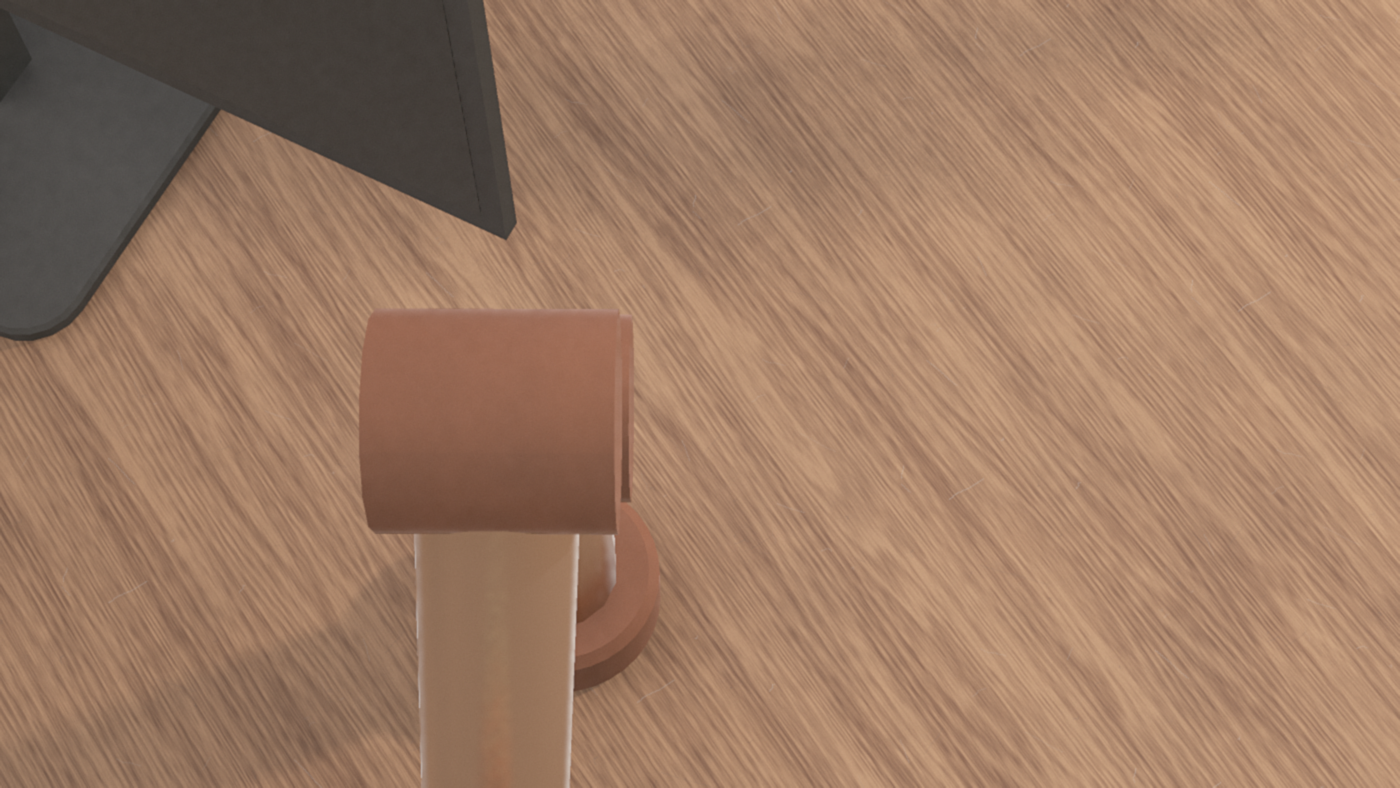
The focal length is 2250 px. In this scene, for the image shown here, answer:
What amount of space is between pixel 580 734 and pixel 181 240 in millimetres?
276

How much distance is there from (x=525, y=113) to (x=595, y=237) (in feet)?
0.22

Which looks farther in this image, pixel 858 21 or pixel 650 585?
pixel 858 21

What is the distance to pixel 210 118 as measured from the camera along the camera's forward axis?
971 mm

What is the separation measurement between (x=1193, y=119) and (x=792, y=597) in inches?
11.09

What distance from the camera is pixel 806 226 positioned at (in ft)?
3.14

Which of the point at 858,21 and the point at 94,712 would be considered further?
the point at 858,21

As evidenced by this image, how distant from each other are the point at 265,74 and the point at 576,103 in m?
0.22

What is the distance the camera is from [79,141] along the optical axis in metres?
0.96

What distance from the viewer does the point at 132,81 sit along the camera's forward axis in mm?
973

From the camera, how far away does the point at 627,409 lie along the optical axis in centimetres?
68.6

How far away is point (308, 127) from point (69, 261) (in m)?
0.18

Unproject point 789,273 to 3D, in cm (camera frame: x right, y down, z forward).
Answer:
(3.8, -5.1, 94.8)

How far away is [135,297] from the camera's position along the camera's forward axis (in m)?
0.94

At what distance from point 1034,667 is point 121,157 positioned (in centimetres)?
43.7

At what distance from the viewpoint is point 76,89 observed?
0.97 m

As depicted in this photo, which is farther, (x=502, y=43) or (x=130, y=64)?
(x=502, y=43)

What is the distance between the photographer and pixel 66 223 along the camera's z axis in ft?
3.10

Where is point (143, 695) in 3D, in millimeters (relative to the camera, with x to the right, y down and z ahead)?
(-216, 117, 873)

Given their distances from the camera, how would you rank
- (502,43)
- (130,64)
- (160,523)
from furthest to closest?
(502,43) → (160,523) → (130,64)

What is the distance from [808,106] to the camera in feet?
3.22

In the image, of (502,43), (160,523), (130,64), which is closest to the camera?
(130,64)

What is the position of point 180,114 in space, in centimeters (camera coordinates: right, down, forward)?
(-22.3, -12.0, 96.6)
